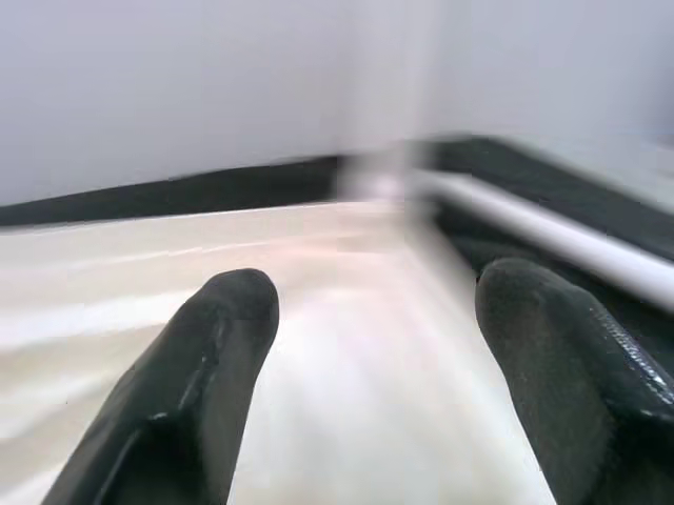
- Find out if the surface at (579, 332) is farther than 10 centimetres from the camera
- no
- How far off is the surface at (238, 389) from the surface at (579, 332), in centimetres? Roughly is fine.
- 6 centimetres
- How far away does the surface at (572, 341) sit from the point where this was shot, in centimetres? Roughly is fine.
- 7 centimetres
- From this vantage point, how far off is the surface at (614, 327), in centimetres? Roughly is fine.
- 7 centimetres
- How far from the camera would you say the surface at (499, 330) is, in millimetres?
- 93 millimetres
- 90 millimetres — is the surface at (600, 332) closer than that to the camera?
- yes
